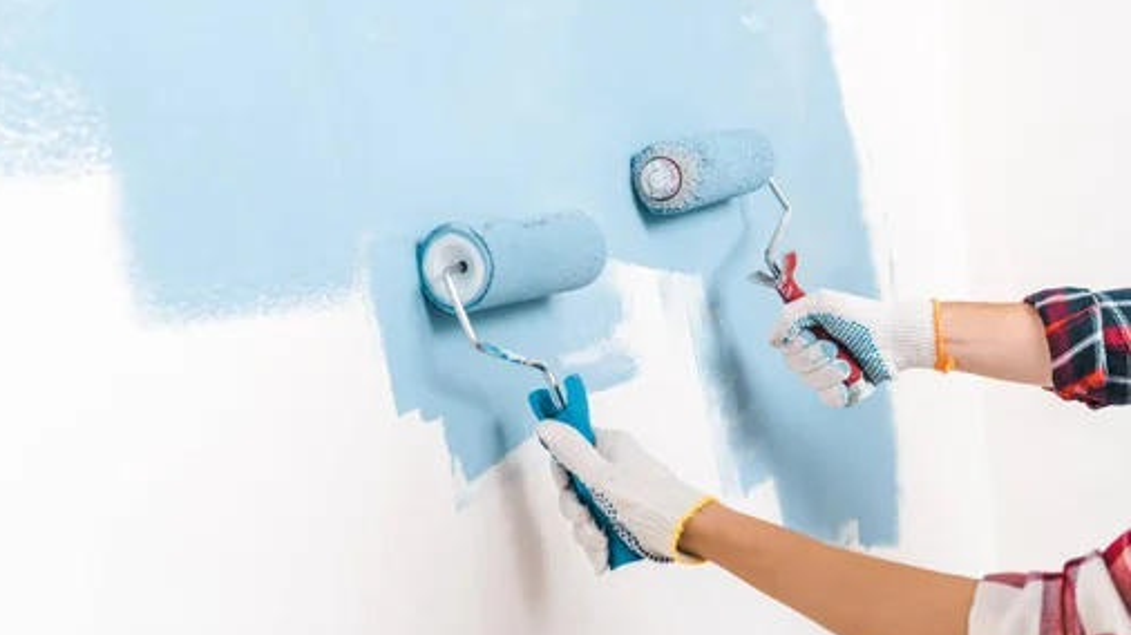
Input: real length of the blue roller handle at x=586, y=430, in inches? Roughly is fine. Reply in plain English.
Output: The actual length of the blue roller handle at x=586, y=430 is close to 5 in.
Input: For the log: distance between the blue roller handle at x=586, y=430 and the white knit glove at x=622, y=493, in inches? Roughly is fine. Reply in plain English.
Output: As the crow flies, the blue roller handle at x=586, y=430 to the white knit glove at x=622, y=493 is 2 in.
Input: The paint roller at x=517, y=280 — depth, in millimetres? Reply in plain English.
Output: The paint roller at x=517, y=280 sits 1284 mm from the camera.
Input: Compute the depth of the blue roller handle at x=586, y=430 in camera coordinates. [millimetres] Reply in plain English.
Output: Looking through the camera, the blue roller handle at x=586, y=430 is about 1328 mm away.
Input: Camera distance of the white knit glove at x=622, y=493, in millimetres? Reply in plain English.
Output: From where the picture was taken, the white knit glove at x=622, y=493 is about 1304 mm away.
